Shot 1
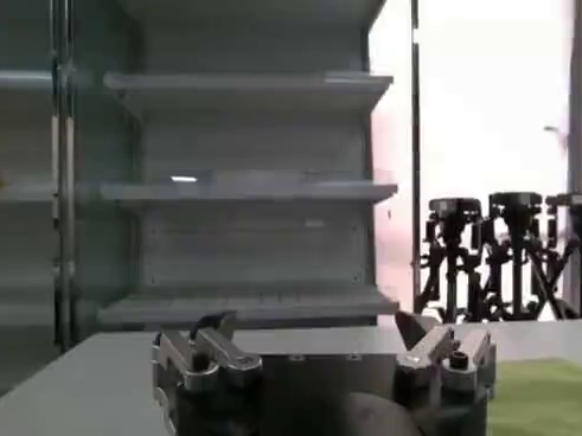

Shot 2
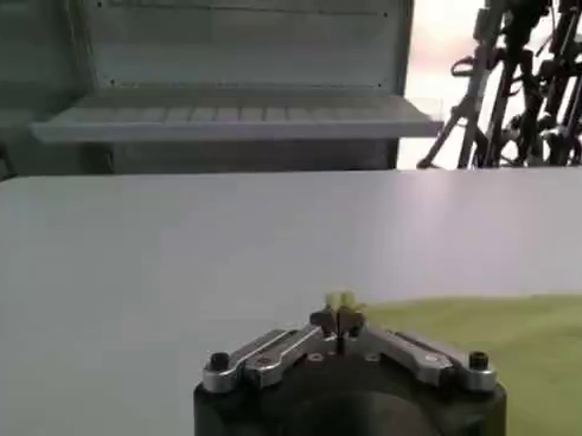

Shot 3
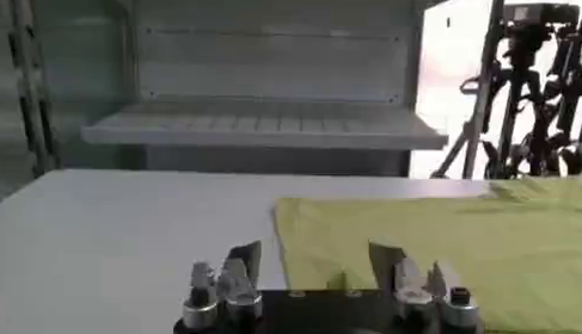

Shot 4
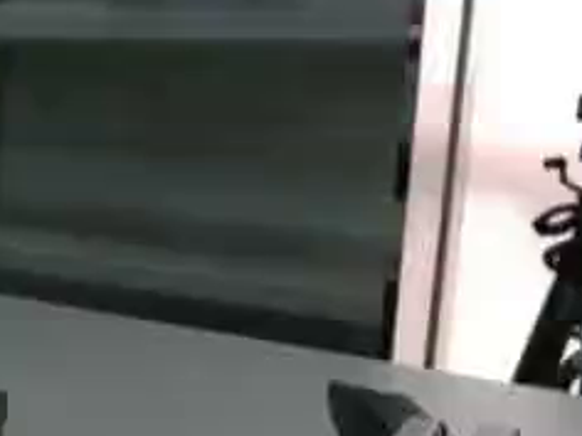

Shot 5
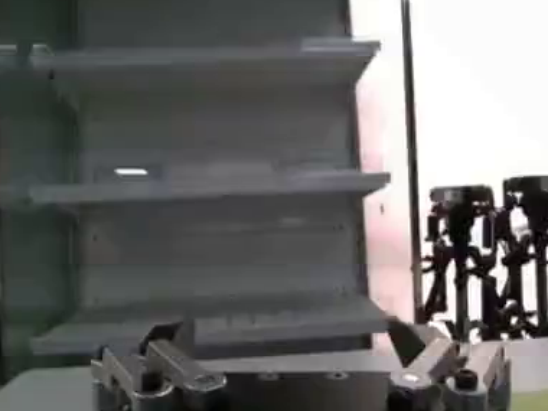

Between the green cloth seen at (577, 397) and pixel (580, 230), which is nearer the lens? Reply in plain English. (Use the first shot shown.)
The green cloth seen at (577, 397), by the look of it.
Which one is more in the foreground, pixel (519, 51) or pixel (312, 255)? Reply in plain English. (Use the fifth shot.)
That would be pixel (312, 255).
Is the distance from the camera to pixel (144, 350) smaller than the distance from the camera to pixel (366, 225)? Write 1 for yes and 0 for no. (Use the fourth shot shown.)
1
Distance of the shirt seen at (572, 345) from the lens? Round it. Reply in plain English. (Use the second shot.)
Approximately 23 centimetres.
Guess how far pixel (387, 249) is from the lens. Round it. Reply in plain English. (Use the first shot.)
Depth: 160 centimetres.
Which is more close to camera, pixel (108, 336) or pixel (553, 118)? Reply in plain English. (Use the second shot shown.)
That's pixel (108, 336).
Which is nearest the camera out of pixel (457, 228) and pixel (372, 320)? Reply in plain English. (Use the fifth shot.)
It's pixel (372, 320).
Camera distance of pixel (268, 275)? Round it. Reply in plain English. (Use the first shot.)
Its depth is about 150 centimetres.
